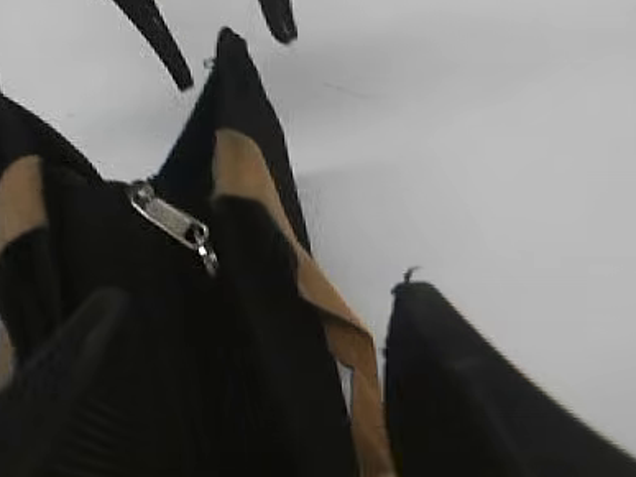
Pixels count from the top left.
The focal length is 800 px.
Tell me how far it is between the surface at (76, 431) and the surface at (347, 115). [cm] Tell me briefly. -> Estimated: 43.7 centimetres.
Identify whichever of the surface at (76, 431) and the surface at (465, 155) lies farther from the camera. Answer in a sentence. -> The surface at (465, 155) sits farther back.
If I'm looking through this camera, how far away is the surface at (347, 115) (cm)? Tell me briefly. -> Close to 50.9 centimetres.
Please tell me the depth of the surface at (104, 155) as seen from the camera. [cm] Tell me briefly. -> 47.9 centimetres or so.
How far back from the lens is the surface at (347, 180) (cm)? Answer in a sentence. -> It's roughly 49.3 centimetres from the lens.
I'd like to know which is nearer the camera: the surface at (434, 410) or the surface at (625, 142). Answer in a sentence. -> The surface at (434, 410) sits closer.
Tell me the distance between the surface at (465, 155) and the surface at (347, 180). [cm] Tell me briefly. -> Roughly 7.8 centimetres in a straight line.
